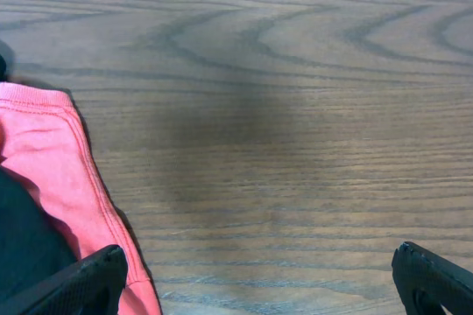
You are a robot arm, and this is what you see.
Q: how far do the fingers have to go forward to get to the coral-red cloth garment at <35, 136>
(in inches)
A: 5.6 inches.
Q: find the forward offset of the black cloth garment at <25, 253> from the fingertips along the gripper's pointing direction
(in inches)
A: 3.1 inches.
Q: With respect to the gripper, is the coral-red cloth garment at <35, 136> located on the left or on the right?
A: Left.
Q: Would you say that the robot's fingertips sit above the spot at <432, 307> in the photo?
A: Yes.
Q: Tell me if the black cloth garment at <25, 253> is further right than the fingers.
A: No.
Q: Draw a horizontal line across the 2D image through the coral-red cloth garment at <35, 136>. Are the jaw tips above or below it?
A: Below.
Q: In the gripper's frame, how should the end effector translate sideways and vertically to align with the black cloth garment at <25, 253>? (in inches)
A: 6.5 inches to the left; 3.0 inches down.
